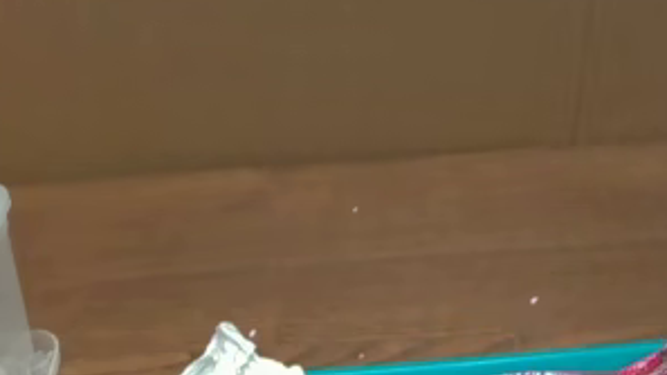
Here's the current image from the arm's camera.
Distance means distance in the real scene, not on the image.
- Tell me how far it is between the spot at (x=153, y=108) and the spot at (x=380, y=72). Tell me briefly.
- Close to 0.187 m.
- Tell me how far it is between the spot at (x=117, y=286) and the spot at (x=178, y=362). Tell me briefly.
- Close to 0.098 m.
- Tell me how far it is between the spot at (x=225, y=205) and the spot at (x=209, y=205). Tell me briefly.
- Close to 0.013 m.
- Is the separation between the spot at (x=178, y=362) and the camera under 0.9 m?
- Yes.
